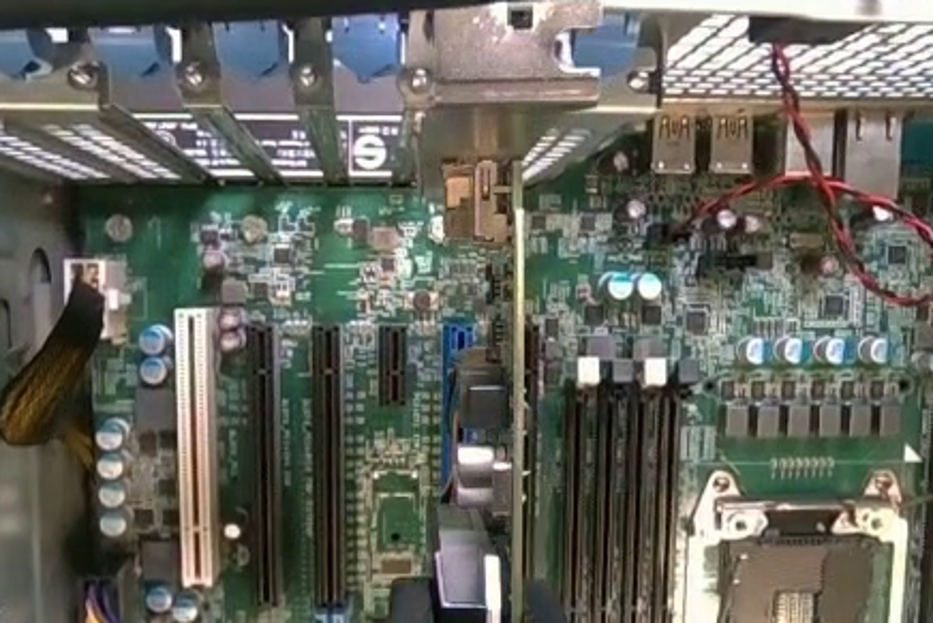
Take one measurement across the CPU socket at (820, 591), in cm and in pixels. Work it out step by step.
Real size ≈ 7.6 cm
Edge pixels: (686, 586), (904, 595)
Size in the image = sqrt((904 - 686)^2 + (595 - 586)^2) = 218 px
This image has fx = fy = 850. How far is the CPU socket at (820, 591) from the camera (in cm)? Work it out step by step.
Distance from the camera = focal length * real size / size in the image = 850 * 7.6 / 218 = 29.6 cm
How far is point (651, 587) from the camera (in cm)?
27.9
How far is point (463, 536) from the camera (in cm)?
15.4
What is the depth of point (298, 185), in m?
0.26
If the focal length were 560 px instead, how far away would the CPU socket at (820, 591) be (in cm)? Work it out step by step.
Distance from the camera = focal length * real size / size in the image = 560 * 7.6 / 218 = 19.5 cm
